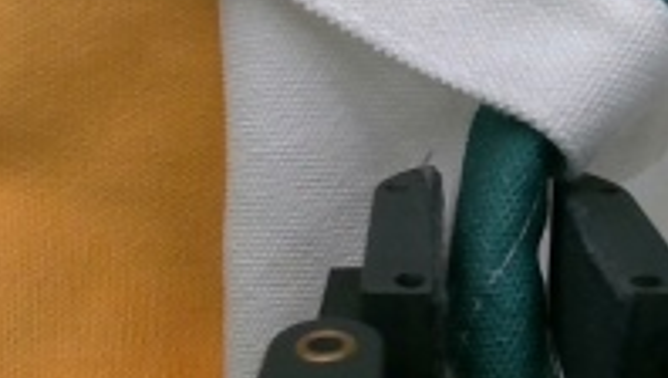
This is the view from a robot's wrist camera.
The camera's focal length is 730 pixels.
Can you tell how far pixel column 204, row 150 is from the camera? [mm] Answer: 144mm
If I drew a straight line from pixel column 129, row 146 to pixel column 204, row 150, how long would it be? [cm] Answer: 1.3cm
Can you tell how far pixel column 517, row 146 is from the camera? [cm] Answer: 9.1cm
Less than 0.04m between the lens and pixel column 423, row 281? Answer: no
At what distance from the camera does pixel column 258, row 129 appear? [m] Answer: 0.101m
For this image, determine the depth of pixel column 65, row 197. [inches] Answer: 5.5in
